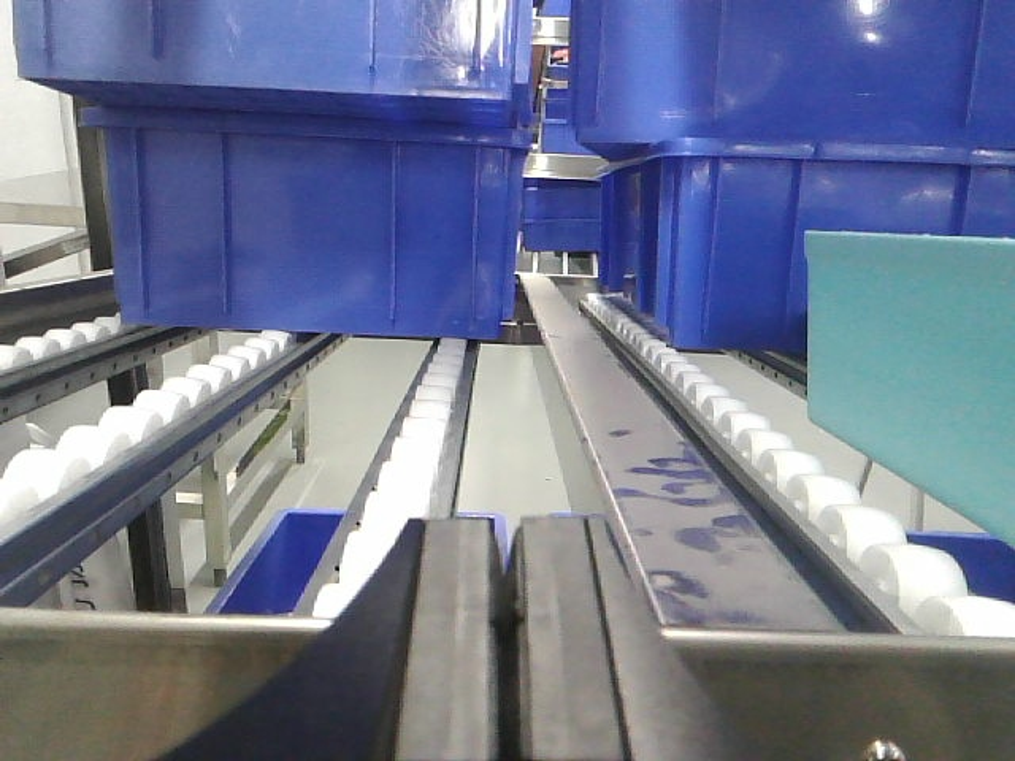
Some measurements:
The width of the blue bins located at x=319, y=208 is 17 cm.
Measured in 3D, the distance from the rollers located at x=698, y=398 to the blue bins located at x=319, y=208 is 33 cm.
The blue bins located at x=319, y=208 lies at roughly 61 cm from the camera.
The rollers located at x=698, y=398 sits 45 cm from the camera.
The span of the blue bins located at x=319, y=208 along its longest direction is 31 cm.
